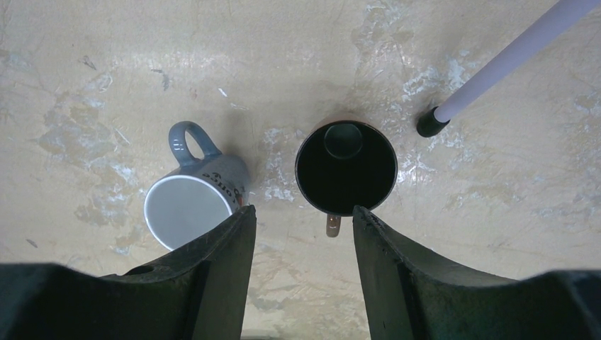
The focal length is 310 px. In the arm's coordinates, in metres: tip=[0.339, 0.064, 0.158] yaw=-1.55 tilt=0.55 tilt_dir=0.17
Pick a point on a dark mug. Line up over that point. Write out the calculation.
Dark mug: pixel (346, 168)
Spot straight below the gripper: (312, 183)
Error right in the picture ≈ 0.026 m
Error up in the picture ≈ -0.004 m
Picture right, in the arm's axes = (cos(yaw), sin(yaw)) = (cos(-1.55), sin(-1.55)) = (0.021, -1.000)
Picture up, in the arm's axes = (-sin(yaw), cos(yaw)) = (1.000, 0.021)
Move = error right · picture right + error up · picture up = 0.026 · (0.021, -1.000) + (-0.004) · (1.000, 0.021) = (-0.003, -0.026) m
Goal = tip + move = (0.339, 0.064) + (-0.003, -0.026) = (0.336, 0.038) m
Distance to move = √((-0.003)² + (-0.026)²) = 0.026 m
Lined up already (within 0.02 m)? 0.026 ≥ 0.02, so no
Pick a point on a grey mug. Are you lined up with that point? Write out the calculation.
Grey mug: pixel (191, 202)
Spot straight below the gripper: (312, 183)
Error right in the picture ≈ -0.087 m
Error up in the picture ≈ -0.013 m
Picture right, in the arm's axes = (cos(yaw), sin(yaw)) = (cos(-1.55), sin(-1.55)) = (0.021, -1.000)
Picture up, in the arm's axes = (-sin(yaw), cos(yaw)) = (1.000, 0.021)
Move = error right · picture right + error up · picture up = -0.087 · (0.021, -1.000) + (-0.013) · (1.000, 0.021) = (-0.015, 0.087) m
Goal = tip + move = (0.339, 0.064) + (-0.015, 0.087) = (0.324, 0.151) m
Distance to move = √((-0.015)² + 0.087²) = 0.088 m
Lined up (within 0.02 m)? 0.088 ≥ 0.02, so no
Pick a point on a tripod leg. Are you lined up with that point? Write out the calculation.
Tripod leg: pixel (496, 64)
Spot straight below the gripper: (312, 183)
Error right in the picture ≈ 0.110 m
Error up in the picture ≈ 0.080 m
Picture right, in the arm's axes = (cos(yaw), sin(yaw)) = (cos(-1.55), sin(-1.55)) = (0.021, -1.000)
Picture up, in the arm's axes = (-sin(yaw), cos(yaw)) = (1.000, 0.021)
Move = error right · picture right + error up · picture up = 0.110 · (0.021, -1.000) + 0.080 · (1.000, 0.021) = (0.082, -0.108) m
Goal = tip + move = (0.339, 0.064) + (0.082, -0.108) = (0.421, -0.044) m
Distance to move = √(0.082² + (-0.108)²) = 0.136 m
Lined up (within 0.02 m)? 0.136 ≥ 0.02, so no
